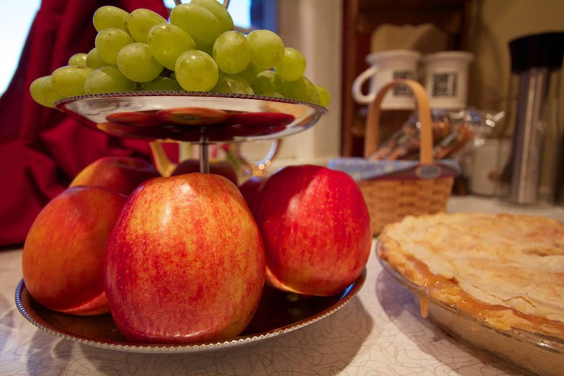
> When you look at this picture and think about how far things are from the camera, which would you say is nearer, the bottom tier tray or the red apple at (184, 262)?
red apple
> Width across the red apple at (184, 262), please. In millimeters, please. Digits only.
80
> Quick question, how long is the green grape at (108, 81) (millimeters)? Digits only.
29
